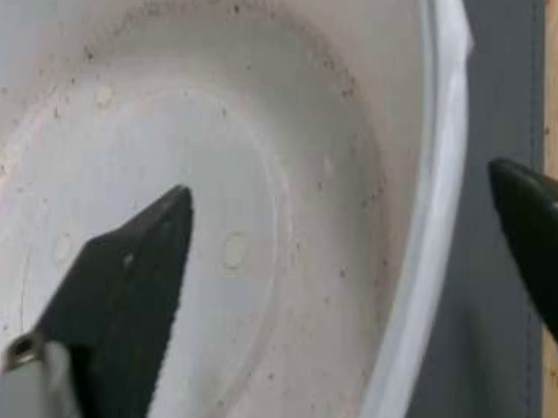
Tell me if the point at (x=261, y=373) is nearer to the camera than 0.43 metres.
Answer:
Yes.
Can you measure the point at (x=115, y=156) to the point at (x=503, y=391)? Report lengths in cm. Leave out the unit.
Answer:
16.7
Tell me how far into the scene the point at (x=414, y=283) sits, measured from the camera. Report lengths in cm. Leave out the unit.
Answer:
8.9
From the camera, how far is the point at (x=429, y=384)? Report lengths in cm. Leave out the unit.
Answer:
16.1
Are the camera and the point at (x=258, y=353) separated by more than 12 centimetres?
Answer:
Yes.
